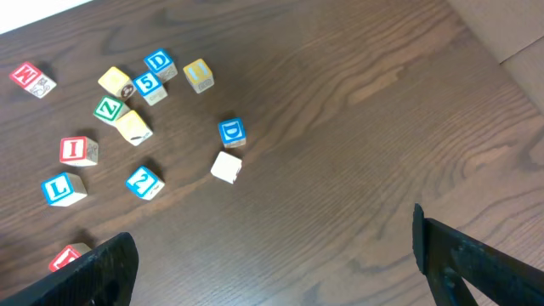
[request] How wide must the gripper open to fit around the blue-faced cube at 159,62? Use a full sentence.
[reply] The width across the blue-faced cube at 159,62 works out to 32 millimeters.
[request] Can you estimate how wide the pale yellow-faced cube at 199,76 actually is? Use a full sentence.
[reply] Measured across, the pale yellow-faced cube at 199,76 comes to 35 millimeters.
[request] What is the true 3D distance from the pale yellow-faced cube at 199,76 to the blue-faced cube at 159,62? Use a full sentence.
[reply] The distance separating the pale yellow-faced cube at 199,76 and the blue-faced cube at 159,62 is roughly 60 millimeters.
